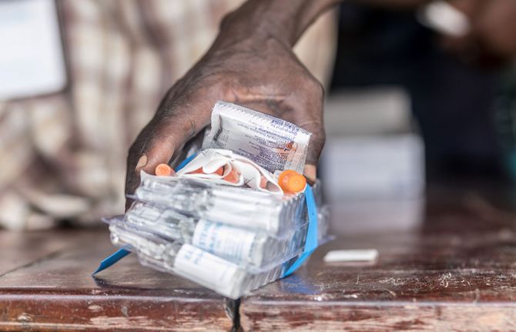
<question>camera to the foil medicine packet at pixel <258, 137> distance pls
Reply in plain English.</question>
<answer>Depth: 52.2 centimeters.</answer>
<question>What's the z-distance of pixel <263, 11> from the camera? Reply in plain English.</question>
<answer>Somewhere near 61.7 centimeters.</answer>
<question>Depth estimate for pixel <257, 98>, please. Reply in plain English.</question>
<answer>That's 56.3 centimeters.</answer>
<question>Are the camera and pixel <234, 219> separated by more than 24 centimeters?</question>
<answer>Yes</answer>
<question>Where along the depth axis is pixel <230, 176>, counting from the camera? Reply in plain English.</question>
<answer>Around 50.5 centimeters.</answer>
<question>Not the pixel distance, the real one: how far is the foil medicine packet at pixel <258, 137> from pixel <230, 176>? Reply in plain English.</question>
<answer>About 2.9 centimeters apart.</answer>
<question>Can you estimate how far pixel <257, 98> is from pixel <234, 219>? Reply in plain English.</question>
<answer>approx 10.5 centimeters</answer>
